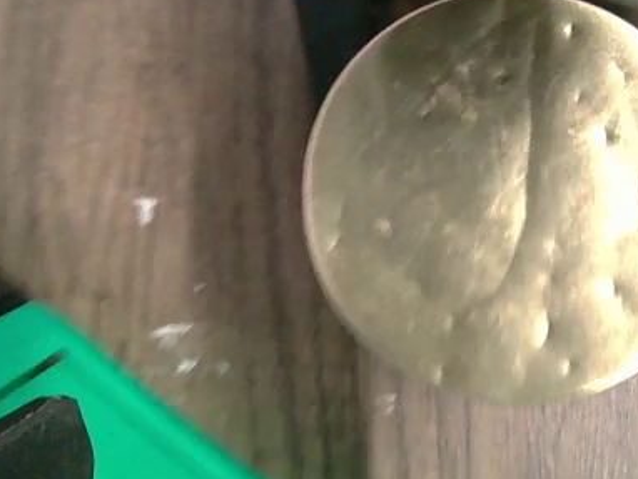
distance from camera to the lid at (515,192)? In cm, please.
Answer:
12.1cm
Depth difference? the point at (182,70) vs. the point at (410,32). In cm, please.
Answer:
7.9cm
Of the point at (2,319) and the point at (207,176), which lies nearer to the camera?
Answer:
the point at (2,319)
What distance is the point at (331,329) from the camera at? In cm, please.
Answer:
18.8cm
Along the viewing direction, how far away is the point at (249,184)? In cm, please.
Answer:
19.6cm
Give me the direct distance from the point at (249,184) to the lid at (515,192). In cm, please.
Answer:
9.5cm
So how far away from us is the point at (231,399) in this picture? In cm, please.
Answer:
18.7cm
